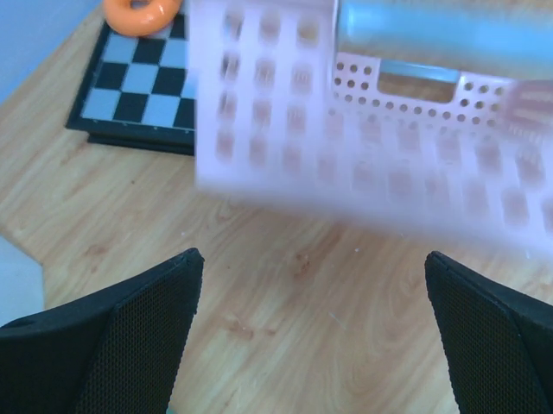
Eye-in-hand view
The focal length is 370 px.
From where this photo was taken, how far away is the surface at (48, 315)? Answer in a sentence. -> Along the camera's viewing axis, the surface at (48, 315) is 9cm out.
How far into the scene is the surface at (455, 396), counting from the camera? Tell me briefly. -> The depth of the surface at (455, 396) is 11cm.
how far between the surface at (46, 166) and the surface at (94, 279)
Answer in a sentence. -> The surface at (94, 279) lies at a distance from the surface at (46, 166) of about 15cm.
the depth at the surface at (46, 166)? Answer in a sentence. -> Seen from the camera, the surface at (46, 166) lies at a depth of 46cm.
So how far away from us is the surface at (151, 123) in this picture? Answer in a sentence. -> The camera sees the surface at (151, 123) at a depth of 41cm.
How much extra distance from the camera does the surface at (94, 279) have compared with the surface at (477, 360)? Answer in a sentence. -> The offset in depth of the surface at (94, 279) relative to the surface at (477, 360) is 32cm.
